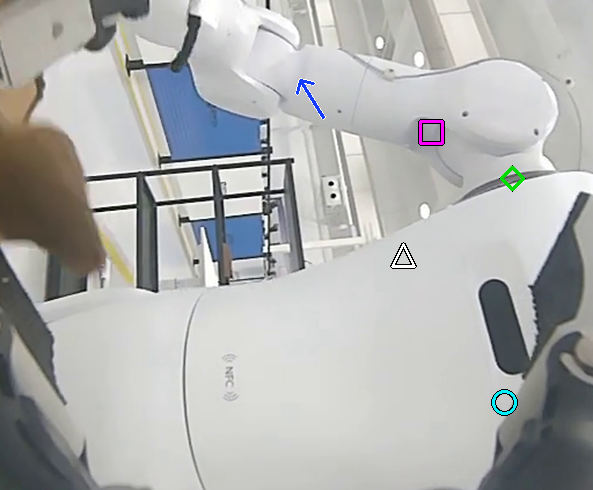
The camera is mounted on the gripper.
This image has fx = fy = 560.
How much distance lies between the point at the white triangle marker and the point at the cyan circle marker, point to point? around 141 mm
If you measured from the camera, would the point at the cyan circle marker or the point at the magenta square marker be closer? the point at the cyan circle marker
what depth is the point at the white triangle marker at around 489 mm
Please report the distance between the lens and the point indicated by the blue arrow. around 517 mm
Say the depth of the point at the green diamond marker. around 531 mm
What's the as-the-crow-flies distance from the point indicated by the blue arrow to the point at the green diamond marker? around 224 mm
